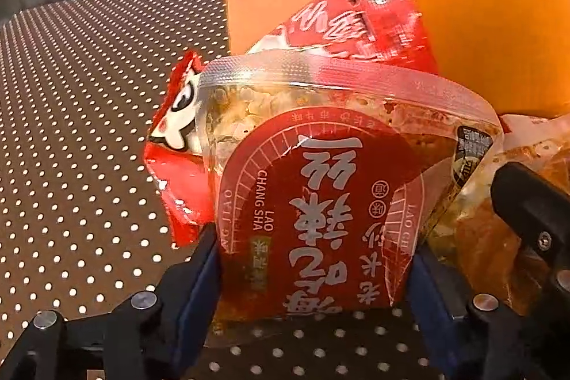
For my lab report, what is the width of the red round label?
[A] 0.127 m
[B] 0.062 m
[C] 0.043 m
[D] 0.088 m
Answer: B
Which one's further back, the red snack bag near (173, 159) or the orange box?
[A] the orange box
[B] the red snack bag
Answer: A
camera to the red round label distance pls
[A] 0.054 m
[B] 0.099 m
Answer: B
